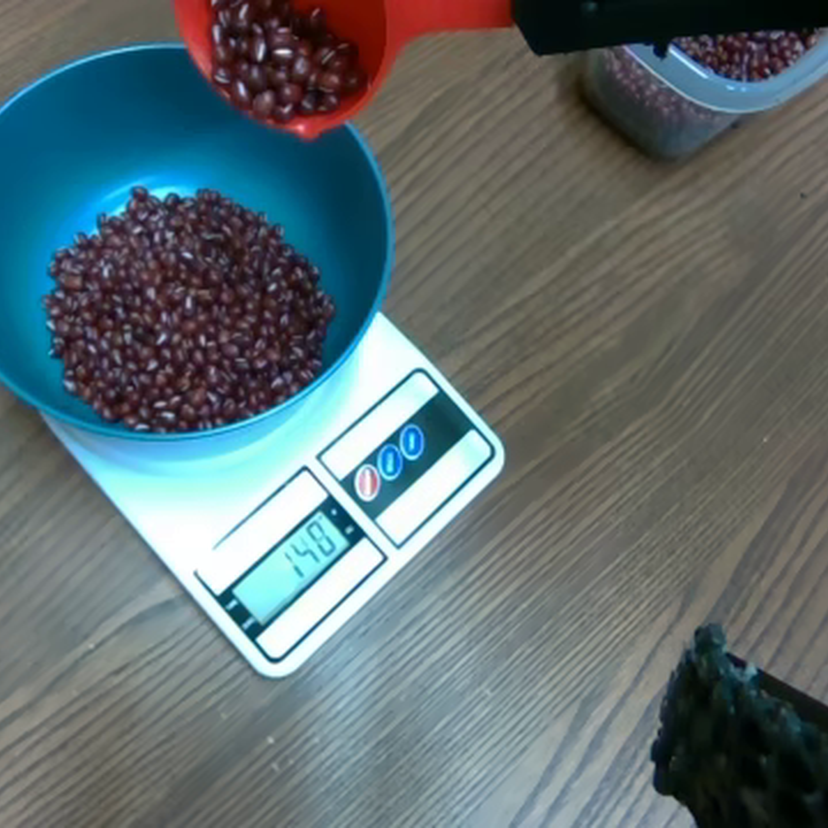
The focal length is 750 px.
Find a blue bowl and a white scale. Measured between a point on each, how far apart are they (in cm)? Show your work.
Blue bowl: pixel (120, 125), depth ~ 32.4 cm
White scale: pixel (284, 509), depth ~ 32.9 cm
Gap in the image plane ~ 18.2 cm
Depth gap = 32.9 - 32.4 = 0.5 cm
Straight-line distance = sqrt(gap in the image plane**2 + depth gap**2) = sqrt(18.2**2 + 0.5**2) = 18.2 cm
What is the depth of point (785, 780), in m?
0.075
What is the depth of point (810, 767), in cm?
7.1
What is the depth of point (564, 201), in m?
0.418
